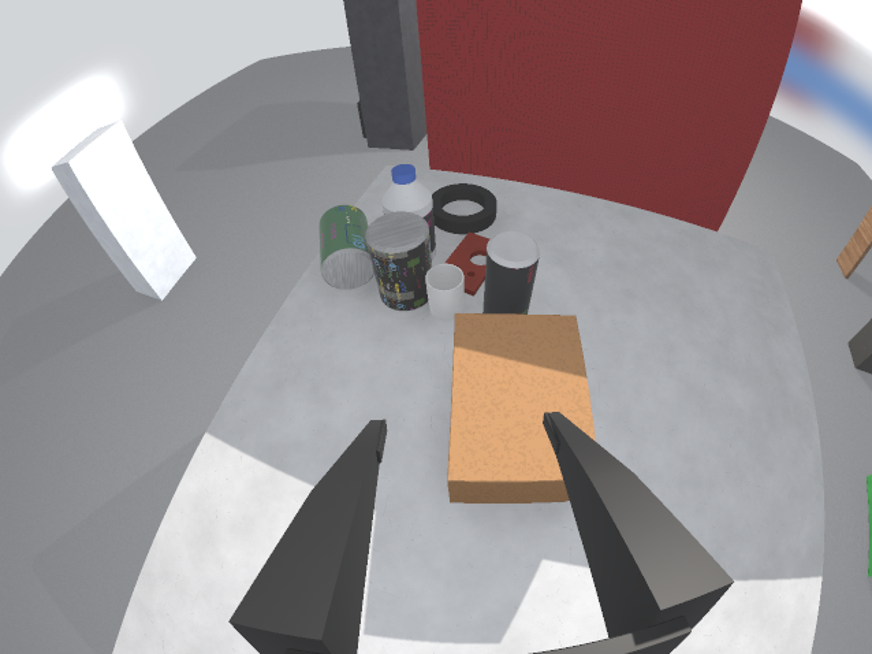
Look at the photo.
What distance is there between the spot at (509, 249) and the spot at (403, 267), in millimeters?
~126mm
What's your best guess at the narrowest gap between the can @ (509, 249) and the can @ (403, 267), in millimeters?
~75mm
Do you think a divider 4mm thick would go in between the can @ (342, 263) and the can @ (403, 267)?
yes
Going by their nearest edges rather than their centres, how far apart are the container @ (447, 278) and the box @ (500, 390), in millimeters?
~64mm
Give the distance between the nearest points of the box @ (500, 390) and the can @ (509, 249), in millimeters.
~31mm
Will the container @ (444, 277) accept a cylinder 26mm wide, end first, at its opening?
yes
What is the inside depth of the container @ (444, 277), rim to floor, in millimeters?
~56mm
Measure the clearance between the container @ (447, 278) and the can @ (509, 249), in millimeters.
~28mm
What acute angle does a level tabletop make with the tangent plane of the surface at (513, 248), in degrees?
~0°
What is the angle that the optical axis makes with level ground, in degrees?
~54°
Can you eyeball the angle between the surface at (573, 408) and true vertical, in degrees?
~90°
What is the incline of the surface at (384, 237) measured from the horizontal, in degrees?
~0°
